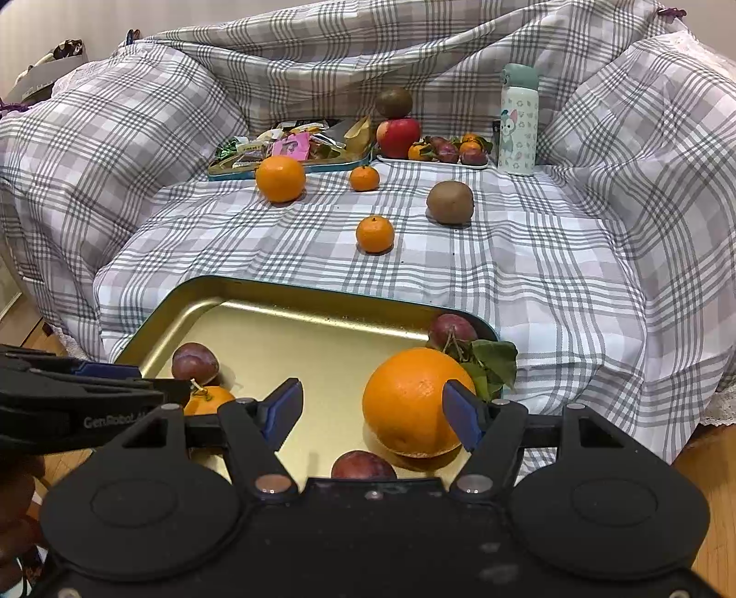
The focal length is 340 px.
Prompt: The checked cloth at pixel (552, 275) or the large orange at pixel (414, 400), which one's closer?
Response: the large orange

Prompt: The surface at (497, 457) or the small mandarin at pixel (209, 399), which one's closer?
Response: the surface at (497, 457)

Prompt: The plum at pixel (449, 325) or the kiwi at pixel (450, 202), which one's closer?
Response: the plum

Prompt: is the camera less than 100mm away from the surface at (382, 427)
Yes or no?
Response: no

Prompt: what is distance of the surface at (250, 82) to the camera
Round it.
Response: 22in

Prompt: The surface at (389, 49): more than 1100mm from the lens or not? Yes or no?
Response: no

